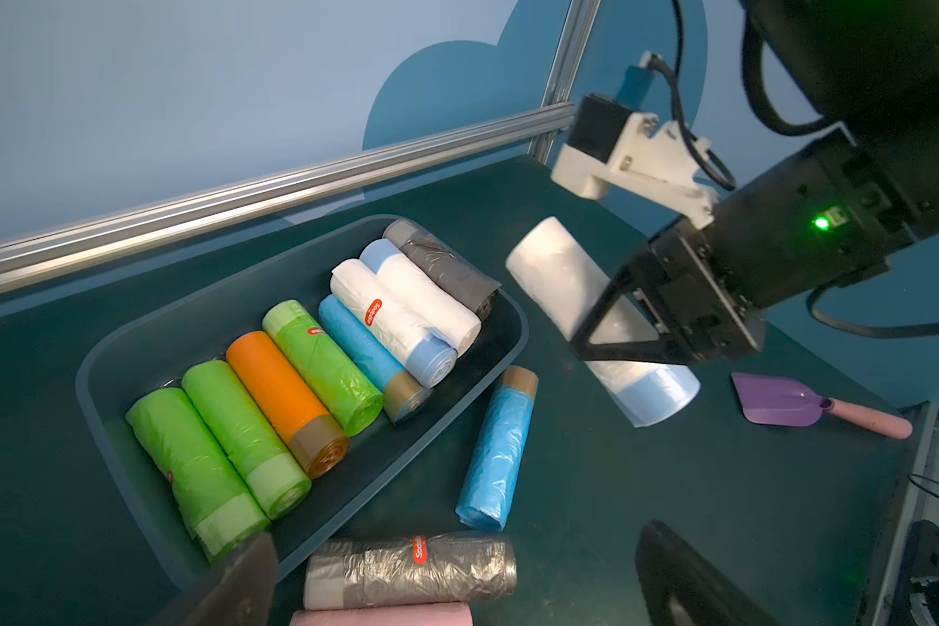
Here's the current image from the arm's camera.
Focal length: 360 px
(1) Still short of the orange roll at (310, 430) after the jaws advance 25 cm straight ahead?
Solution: no
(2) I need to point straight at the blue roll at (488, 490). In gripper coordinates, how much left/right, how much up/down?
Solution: You'd move 3.1 cm to the right and 15.9 cm down.
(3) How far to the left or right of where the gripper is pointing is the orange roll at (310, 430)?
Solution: Should be 11.7 cm to the left.
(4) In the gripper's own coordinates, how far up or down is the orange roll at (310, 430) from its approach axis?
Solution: It's 11.7 cm down in the gripper's frame.
